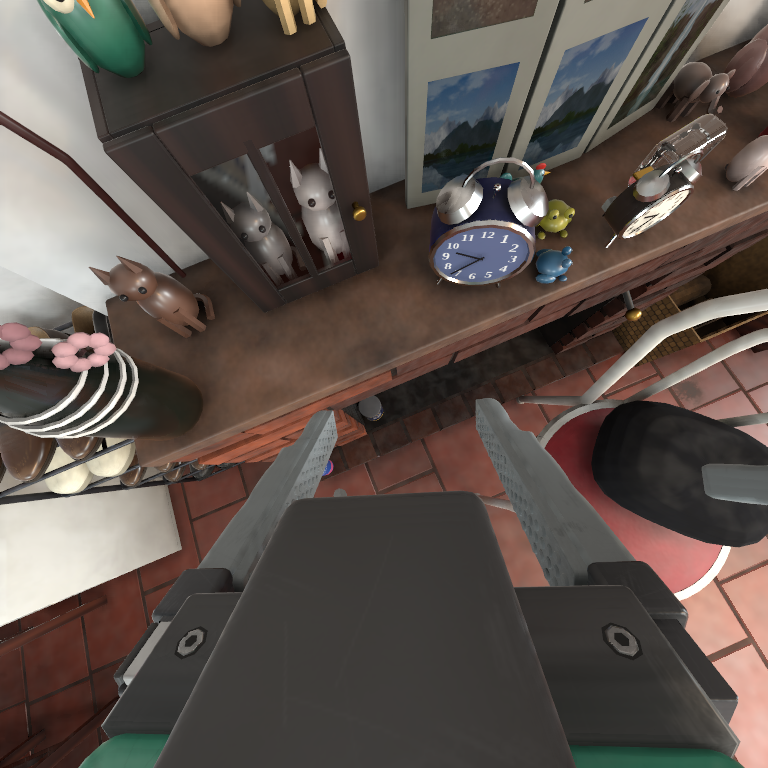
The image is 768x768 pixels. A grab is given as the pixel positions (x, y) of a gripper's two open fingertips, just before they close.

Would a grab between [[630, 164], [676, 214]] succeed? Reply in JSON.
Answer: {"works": true}

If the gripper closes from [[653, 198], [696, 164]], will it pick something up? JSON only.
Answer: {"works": false, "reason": "slips"}

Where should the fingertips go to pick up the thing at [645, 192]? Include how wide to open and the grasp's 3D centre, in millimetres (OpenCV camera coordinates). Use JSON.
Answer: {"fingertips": [[658, 158], [693, 204]], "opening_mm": 65, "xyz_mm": [311, -216, 332]}

